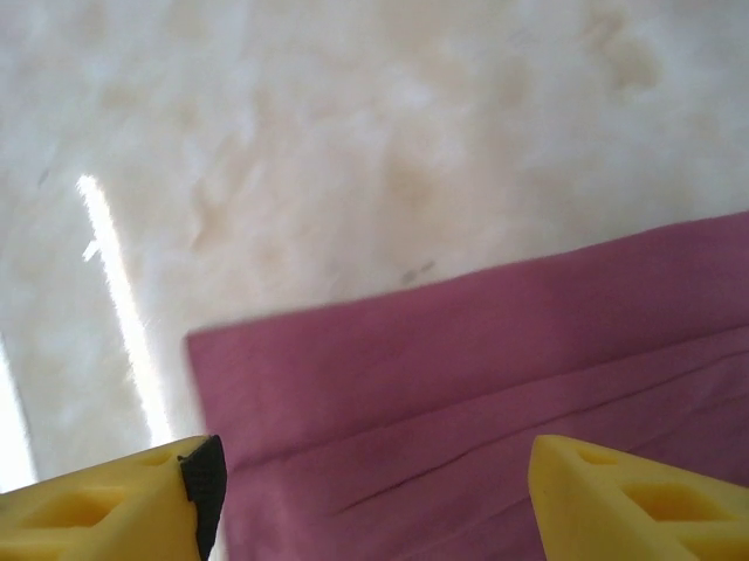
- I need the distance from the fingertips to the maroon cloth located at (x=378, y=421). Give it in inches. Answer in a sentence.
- The gap is 3.2 in.
